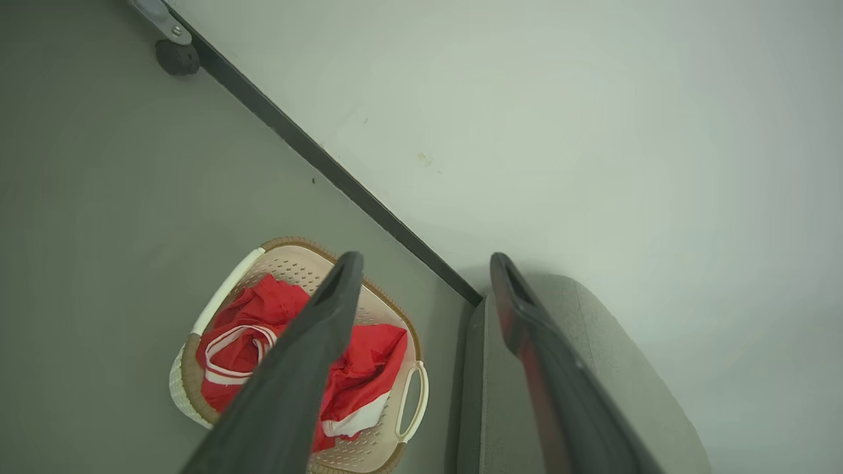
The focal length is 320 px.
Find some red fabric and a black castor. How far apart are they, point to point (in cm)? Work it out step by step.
Red fabric: pixel (271, 303), depth ≈ 43.5 cm
Black castor: pixel (176, 56), depth ≈ 50.7 cm
Gap across the image ≈ 45.2 cm
Depth gap = 50.7 - 43.5 = 7.2 cm
Distance = √(gap across the image² + depth gap²) = √(45.2² + 7.2²) = 45.8 cm
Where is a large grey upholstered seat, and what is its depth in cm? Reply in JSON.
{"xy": [498, 436], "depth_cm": 57.7}
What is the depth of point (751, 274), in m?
0.671
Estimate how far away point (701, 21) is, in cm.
41.2
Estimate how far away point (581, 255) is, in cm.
74.5
